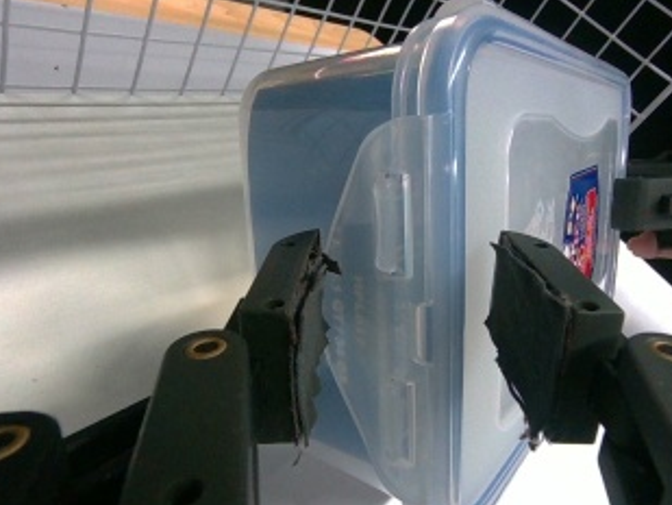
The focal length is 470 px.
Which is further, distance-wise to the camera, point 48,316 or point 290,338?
point 48,316

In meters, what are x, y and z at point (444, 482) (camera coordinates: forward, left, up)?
(0.097, -0.023, -0.048)

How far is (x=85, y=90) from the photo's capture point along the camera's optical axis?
0.213 m

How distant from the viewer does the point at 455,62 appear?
0.085 meters

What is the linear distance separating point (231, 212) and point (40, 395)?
0.101 metres

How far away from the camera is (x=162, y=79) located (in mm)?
251

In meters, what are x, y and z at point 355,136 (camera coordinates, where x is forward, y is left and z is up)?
(0.102, -0.004, 0.025)

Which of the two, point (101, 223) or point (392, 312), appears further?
point (101, 223)

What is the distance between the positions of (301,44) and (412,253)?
34.5cm

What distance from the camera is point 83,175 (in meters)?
0.180

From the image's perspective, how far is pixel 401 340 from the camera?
0.317ft

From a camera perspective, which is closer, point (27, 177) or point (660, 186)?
point (27, 177)

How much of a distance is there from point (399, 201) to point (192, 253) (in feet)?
0.366

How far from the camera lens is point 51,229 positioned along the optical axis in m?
0.159

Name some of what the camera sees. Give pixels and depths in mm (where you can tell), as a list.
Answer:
- end latch [383,264]: 96 mm
- container [514,136]

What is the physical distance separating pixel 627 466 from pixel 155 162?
7.67 inches

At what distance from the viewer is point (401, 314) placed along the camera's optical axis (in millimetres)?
96

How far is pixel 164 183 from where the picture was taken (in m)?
0.197
